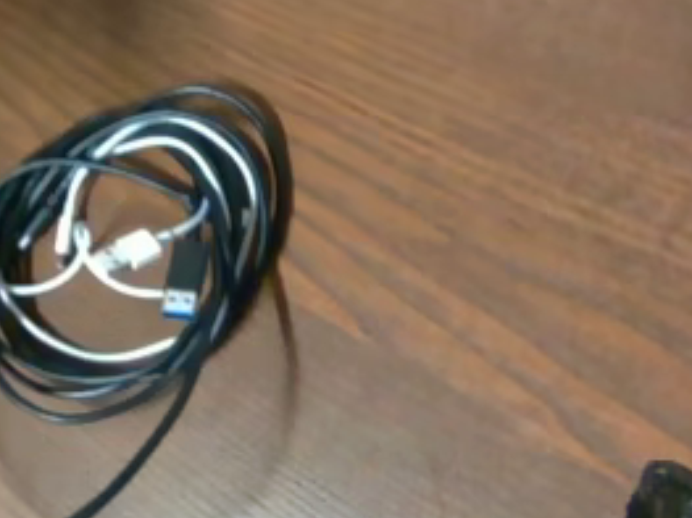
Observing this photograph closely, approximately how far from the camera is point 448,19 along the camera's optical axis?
383 millimetres

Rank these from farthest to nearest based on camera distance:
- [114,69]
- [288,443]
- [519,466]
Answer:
[114,69]
[288,443]
[519,466]

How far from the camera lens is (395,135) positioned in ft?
1.226

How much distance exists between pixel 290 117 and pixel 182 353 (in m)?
0.118

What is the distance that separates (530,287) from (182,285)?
14.3 cm

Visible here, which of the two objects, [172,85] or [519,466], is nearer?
[519,466]

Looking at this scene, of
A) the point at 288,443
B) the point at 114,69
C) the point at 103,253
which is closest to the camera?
the point at 288,443

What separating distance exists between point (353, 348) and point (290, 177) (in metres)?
0.082

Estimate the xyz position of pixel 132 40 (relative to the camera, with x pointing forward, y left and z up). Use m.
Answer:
(0.424, 0.109, 0.112)

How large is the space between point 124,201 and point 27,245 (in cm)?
5.4

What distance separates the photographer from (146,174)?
39.6cm

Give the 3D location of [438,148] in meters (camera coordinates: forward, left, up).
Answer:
(0.367, -0.037, 0.046)

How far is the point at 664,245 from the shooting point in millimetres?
335

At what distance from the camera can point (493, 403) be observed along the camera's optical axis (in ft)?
1.095

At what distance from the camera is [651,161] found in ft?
1.131

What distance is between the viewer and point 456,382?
1.112 ft

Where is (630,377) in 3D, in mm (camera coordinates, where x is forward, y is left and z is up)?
(325, -99, -42)

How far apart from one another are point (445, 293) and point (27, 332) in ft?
0.632

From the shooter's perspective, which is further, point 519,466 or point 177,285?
point 177,285

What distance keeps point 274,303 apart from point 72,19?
20.1 cm

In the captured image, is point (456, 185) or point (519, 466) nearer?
point (519, 466)

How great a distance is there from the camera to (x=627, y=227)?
340mm

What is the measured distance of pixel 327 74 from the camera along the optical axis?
15.36 inches
